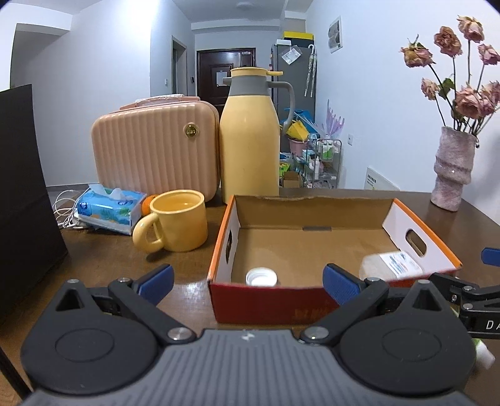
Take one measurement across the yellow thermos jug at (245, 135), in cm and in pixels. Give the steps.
Actual span ≈ 13.1 cm
Edge pixels: (220, 133), (279, 138)
Apparent span = √((279 − 220)² + (138 − 133)²) = 59 px
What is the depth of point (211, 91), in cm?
425.6
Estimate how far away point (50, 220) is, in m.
0.307
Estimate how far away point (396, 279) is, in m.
0.208
